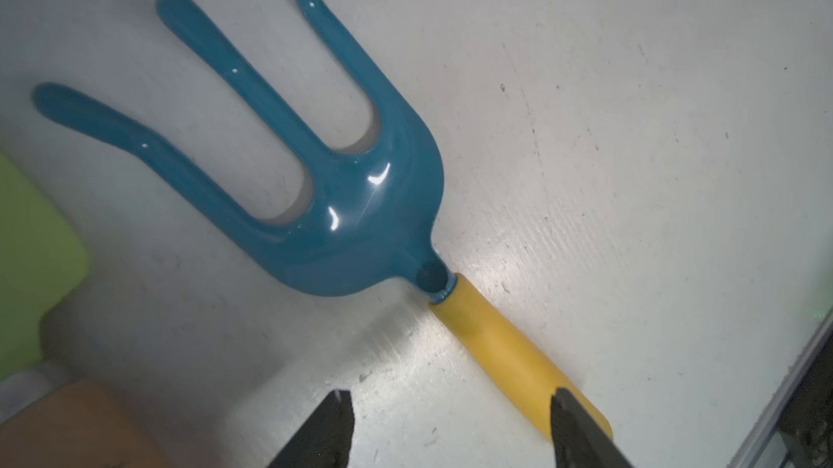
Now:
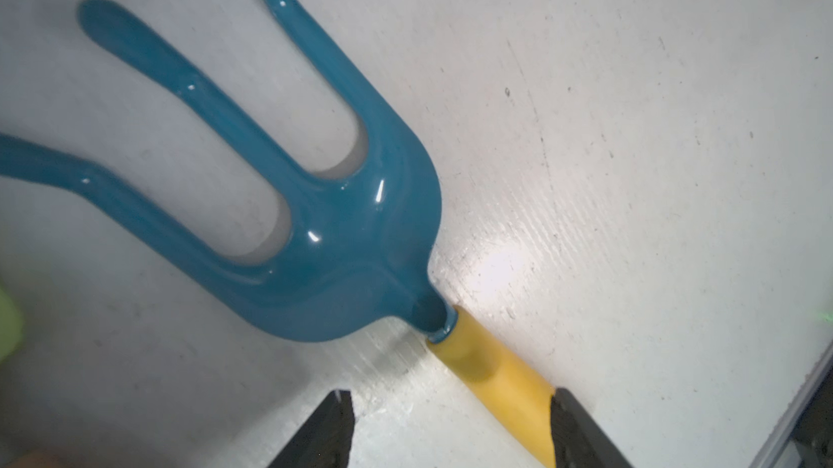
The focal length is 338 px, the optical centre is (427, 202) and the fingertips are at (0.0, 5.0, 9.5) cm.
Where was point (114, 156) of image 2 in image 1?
[167, 127]
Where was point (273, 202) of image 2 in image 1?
[298, 174]
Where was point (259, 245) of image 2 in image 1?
[284, 210]
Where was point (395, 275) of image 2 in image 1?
[402, 243]
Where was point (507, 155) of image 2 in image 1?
[502, 143]
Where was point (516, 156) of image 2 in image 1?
[510, 144]
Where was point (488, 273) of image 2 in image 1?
[484, 248]
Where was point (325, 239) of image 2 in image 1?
[341, 207]
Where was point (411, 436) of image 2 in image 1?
[413, 396]
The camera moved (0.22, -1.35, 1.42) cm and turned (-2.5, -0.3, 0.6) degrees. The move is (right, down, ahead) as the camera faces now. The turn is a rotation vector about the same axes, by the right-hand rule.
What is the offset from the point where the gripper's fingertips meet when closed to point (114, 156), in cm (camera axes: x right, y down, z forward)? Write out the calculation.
In image 1: (167, 127)
Lens distortion: small
With the camera's turn undone = (167, 127) rotated by (2.5, 0.3, -0.6) degrees = (166, 114)
Parallax in x = 166 - 114 = 52 px
Pixels from centre = 166 - 427 = -261 px
Depth = (focal length · move right - pixels from centre · move ahead) / parallax = (338 · 0.22 - (-261) · 1.42) / 52 = (74.36 - (-370.62)) / 52 = 444.98 / 52 = 8.6 cm
Right of the camera = (x - centre x) · depth / focal length = (114 - 427) · 8.6 / 338 = -8.0 cm
Down from the camera = (y - centre y) · depth / focal length = (156 - 202) · 8.6 / 338 = -1.2 cm
From the fingertips = (right, down, depth) - fingertips = (-8.0, -1.2, 8.6) - (0.0, 5.0, 9.5) = (-8.0, -6.2, -0.9) cm
If I closed now, would that point be between the fingertips? no
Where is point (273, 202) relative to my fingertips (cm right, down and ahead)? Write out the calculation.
In image 1: (298, 174)
Lens distortion: small
With the camera's turn undone = (298, 174) rotated by (2.5, 0.3, -0.6) degrees = (299, 161)
Parallax in y = 161 - 202 = -41 px
Pixels from centre = 161 - 202 = -41 px
Depth = (focal length · move down - pixels from centre · move ahead) / parallax = (338 · (-1.35) - (-41) · 1.42) / (-41) = (-456.3 - (-58.22)) / (-41) = -398.08 / (-41) = 9.7 cm
Right of the camera = (x - centre x) · depth / focal length = (273 - 427) · 9.7 / 338 = -4.4 cm
Down from the camera = (y - centre y) · depth / focal length = (202 - 202) · 9.7 / 338 = 0.0 cm
From the fingertips = (right, down, depth) - fingertips = (-4.4, 0.0, 9.7) - (0.0, 5.0, 9.5) = (-4.4, -5.0, 0.2) cm
If I closed now, would that point be between the fingertips? no
